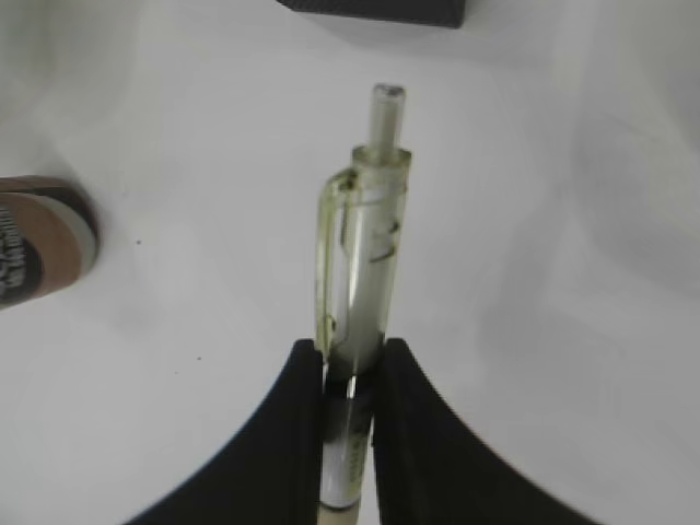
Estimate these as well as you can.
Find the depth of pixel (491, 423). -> 233 millimeters
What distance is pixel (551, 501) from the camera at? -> 63 millimeters
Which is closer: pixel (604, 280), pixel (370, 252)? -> Pixel (370, 252)
